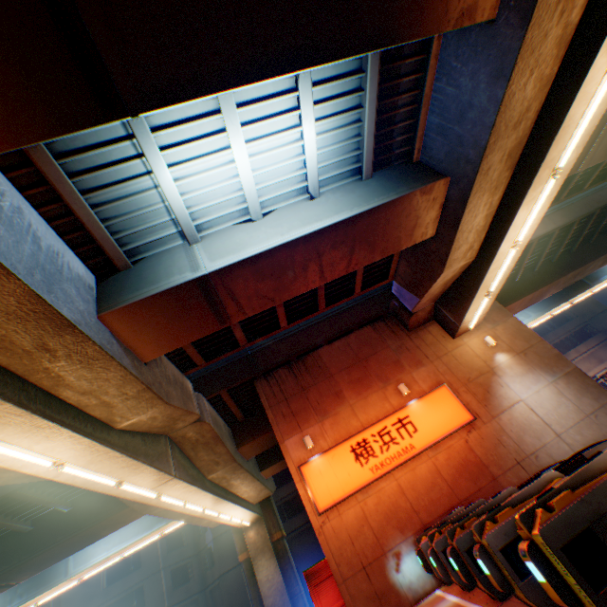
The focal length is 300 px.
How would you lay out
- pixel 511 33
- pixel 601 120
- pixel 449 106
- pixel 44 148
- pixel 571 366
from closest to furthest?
pixel 44 148
pixel 511 33
pixel 449 106
pixel 601 120
pixel 571 366

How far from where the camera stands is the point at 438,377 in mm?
12852

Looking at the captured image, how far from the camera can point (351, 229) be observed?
832cm

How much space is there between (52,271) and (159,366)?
4370 millimetres

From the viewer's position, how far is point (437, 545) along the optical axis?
7605mm

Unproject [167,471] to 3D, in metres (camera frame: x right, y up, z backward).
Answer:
(-4.52, -5.59, -10.08)

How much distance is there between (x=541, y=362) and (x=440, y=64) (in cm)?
1195

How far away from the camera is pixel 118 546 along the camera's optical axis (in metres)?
17.7

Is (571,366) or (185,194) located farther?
(571,366)

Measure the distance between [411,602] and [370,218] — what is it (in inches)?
434

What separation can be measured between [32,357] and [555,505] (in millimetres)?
8437

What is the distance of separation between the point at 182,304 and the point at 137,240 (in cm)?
198

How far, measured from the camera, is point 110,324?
22.8ft

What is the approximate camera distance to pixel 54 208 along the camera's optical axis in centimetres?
621

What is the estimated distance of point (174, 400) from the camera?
30.2 ft

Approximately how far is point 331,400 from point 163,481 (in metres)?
6.71

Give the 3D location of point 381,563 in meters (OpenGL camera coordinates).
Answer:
(2.40, -8.00, -9.33)

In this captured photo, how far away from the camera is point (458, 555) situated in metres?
6.20

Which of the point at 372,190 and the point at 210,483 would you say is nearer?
the point at 372,190

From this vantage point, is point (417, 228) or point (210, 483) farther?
point (210, 483)

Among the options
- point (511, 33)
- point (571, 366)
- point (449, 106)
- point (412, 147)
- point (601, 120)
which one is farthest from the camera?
point (571, 366)

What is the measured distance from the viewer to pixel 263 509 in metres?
22.1

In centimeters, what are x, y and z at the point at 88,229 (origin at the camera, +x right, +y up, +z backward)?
(-463, 158, -654)
